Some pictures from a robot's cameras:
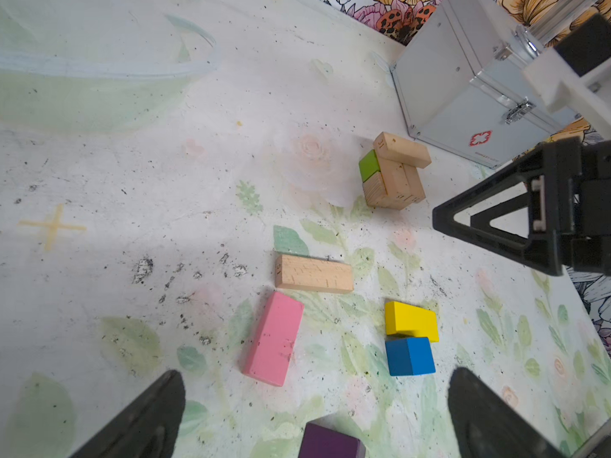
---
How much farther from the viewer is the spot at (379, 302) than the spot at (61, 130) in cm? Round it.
8 cm
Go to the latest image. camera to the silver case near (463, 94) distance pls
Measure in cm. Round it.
39 cm
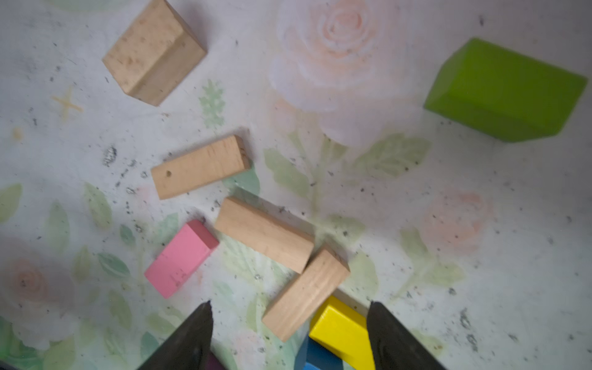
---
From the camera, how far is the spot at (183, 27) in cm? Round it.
14 cm
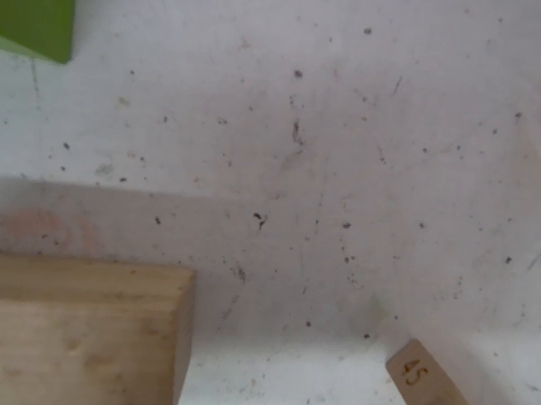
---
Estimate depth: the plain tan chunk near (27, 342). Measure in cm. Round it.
9 cm
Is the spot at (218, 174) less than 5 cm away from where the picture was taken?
no
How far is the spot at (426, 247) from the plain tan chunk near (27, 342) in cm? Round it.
11 cm
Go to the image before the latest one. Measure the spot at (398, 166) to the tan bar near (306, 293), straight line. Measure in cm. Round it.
11 cm
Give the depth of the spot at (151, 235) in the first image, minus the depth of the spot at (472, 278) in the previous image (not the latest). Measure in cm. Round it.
7 cm
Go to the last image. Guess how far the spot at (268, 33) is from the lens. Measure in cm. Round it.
11 cm
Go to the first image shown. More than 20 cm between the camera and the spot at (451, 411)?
no
